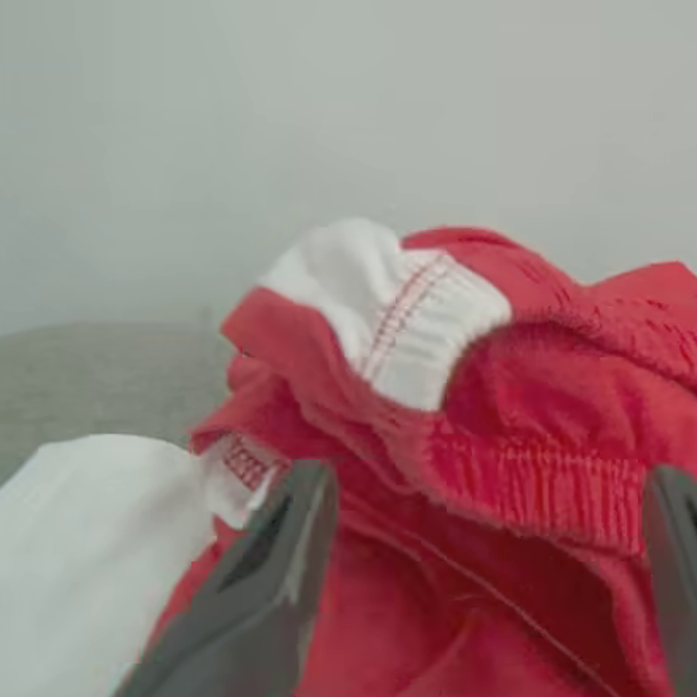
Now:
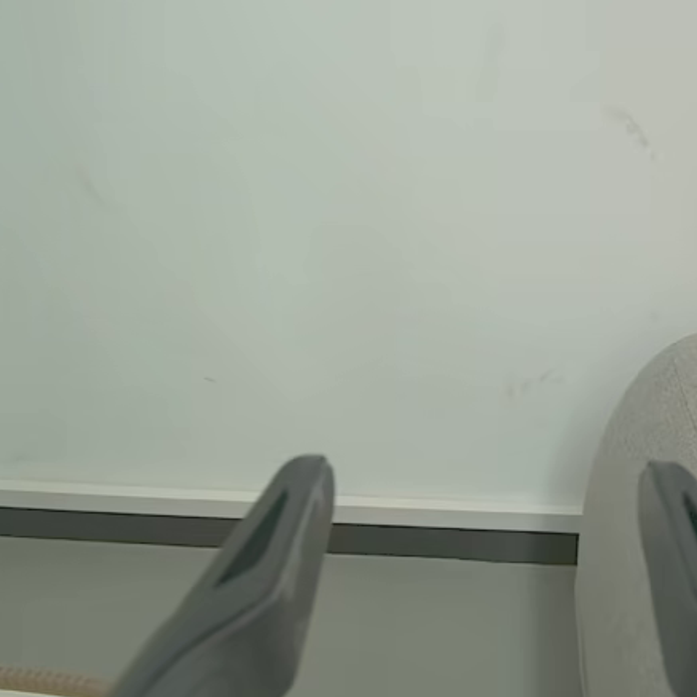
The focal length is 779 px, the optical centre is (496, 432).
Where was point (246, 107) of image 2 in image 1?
out of view
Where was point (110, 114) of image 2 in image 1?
out of view
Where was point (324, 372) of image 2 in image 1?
out of view
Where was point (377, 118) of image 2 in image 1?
out of view
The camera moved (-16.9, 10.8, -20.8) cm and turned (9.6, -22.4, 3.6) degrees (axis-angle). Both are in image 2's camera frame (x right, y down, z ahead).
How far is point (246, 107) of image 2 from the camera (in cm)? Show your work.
Same point in image 1: out of view, so can't triangulate
Estimated depth ~ 58.3 cm
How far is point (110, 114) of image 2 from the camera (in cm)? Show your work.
Same point in image 1: out of view, so can't triangulate
Estimated depth ~ 58.7 cm
